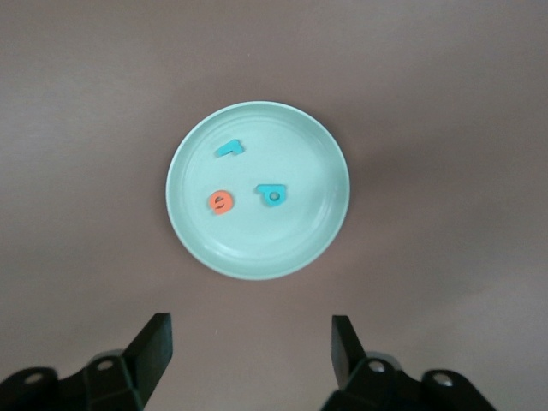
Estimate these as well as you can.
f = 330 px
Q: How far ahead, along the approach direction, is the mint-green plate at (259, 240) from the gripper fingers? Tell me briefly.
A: About 23.3 centimeters, forward only.
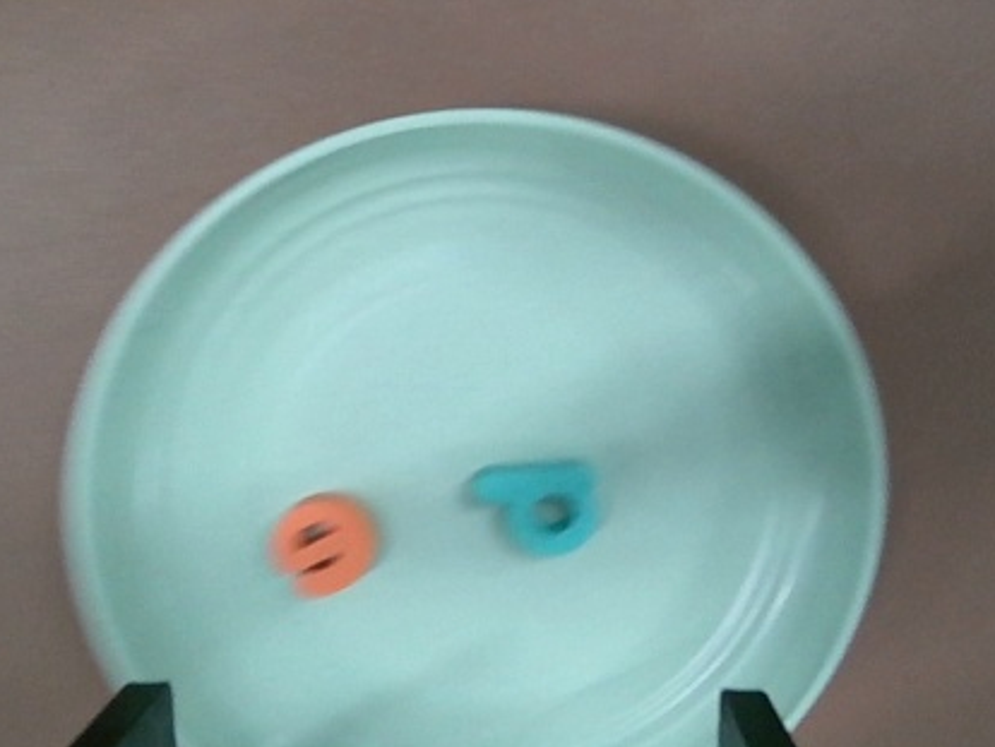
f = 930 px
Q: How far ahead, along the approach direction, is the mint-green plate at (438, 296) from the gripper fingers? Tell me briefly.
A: About 8.2 centimeters, forward only.
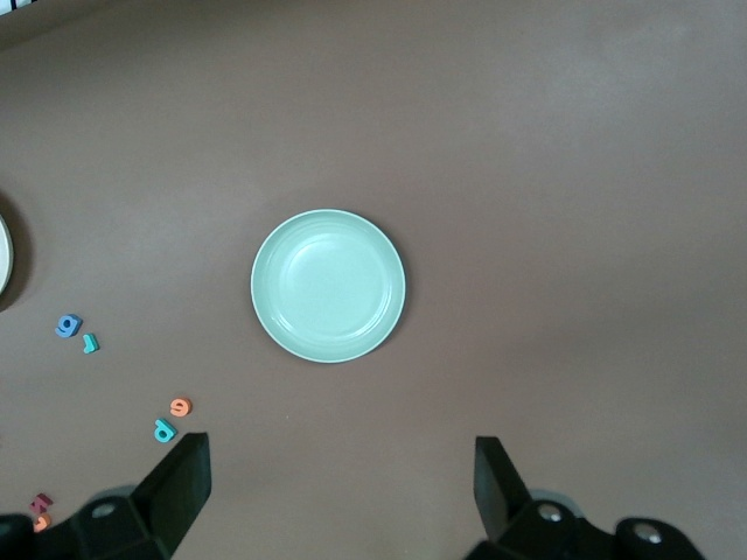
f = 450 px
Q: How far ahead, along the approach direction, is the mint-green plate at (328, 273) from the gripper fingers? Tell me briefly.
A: About 44.2 centimeters, forward only.
